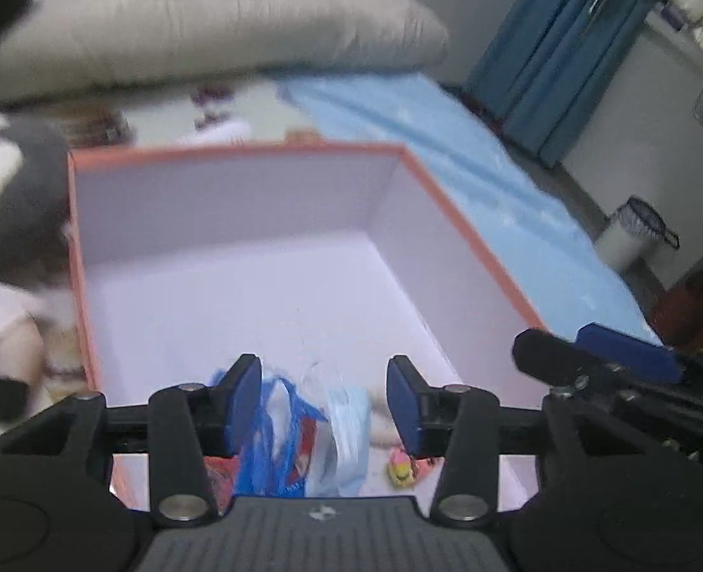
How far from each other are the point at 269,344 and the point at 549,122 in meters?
2.06

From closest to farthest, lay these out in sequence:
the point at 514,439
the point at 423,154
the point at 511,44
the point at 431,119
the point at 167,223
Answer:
1. the point at 514,439
2. the point at 167,223
3. the point at 423,154
4. the point at 431,119
5. the point at 511,44

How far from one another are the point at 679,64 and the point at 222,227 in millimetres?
2115

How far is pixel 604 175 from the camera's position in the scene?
2.01 meters

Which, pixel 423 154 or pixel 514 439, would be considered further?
pixel 423 154

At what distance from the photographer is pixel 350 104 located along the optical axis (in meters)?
0.69

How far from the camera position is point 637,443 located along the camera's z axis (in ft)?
0.25

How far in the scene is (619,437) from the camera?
0.08m

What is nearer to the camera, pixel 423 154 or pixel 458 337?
pixel 458 337

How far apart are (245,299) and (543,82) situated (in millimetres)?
2037

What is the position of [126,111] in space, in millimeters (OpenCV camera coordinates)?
(-271, -209, 502)

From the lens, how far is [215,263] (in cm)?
42.3

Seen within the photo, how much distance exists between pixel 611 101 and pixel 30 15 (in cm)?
225.4

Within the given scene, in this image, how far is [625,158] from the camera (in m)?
1.91

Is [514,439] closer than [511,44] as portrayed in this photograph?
Yes

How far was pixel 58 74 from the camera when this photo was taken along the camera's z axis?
40.8cm

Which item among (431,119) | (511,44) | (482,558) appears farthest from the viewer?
(511,44)

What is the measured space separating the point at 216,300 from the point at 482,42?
218.3 cm

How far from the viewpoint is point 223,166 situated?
35.7 centimetres

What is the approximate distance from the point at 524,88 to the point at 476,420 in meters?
2.32

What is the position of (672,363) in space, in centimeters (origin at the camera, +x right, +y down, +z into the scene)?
(14.8, 3.8, 18.1)

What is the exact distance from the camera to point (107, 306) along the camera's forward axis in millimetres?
352

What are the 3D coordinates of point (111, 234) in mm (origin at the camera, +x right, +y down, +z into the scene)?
(-194, -40, 349)
